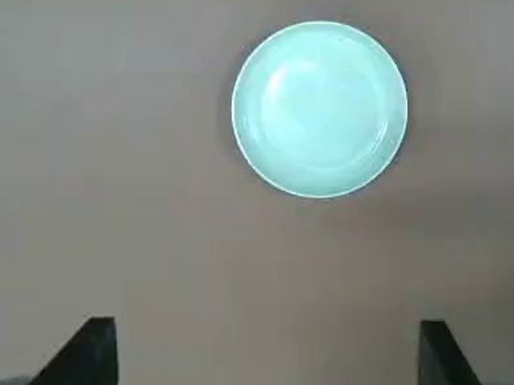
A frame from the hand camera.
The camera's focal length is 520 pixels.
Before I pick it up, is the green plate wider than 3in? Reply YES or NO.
YES
